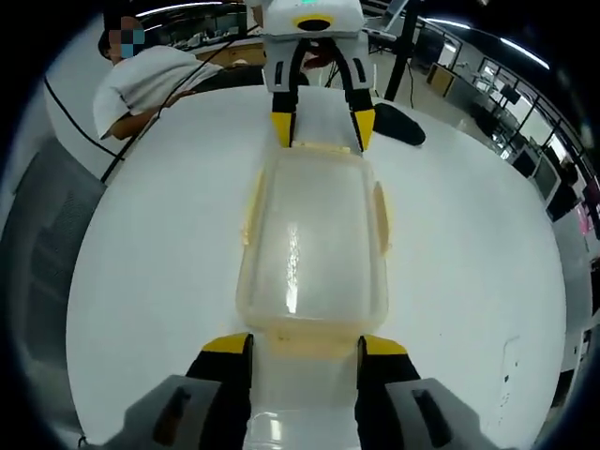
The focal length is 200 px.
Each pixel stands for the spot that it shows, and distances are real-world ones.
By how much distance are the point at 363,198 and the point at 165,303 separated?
0.205 metres

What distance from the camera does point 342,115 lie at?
256mm

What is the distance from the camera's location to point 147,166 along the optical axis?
0.656ft

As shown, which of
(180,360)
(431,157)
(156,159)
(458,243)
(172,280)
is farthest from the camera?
(431,157)

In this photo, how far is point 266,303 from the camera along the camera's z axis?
13.7cm

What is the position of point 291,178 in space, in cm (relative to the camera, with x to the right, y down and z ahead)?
(-1.0, -6.0, 18.9)

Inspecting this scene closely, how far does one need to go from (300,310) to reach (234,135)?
224 mm

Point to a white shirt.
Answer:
(141,80)

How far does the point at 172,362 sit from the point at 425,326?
212 mm

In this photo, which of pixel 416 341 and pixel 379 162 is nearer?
pixel 416 341

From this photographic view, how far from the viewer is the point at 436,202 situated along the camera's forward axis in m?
0.191

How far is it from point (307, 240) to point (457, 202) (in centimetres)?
20.8

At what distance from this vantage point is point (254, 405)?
0.103 meters

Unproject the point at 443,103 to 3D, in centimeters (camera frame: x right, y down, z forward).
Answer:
(253.6, -241.1, 217.2)

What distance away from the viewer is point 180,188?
182mm

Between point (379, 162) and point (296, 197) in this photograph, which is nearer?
point (296, 197)

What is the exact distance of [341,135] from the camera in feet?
0.754

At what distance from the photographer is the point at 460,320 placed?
5.23 inches
